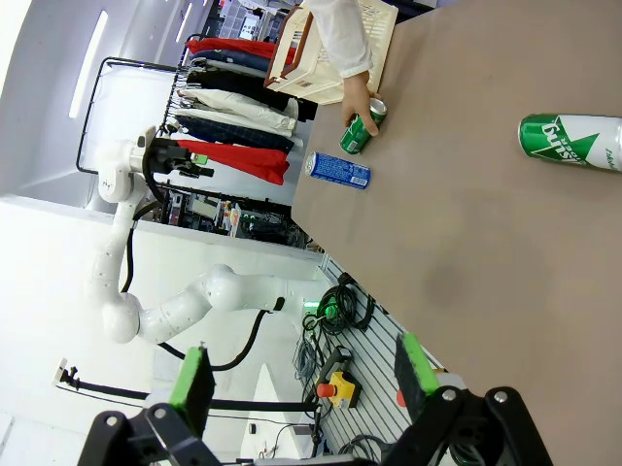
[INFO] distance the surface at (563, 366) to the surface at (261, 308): 0.876 m
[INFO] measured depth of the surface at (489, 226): 0.415 m
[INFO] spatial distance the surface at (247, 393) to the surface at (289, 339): 0.538 m
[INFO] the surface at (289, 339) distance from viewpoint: 2.414 m
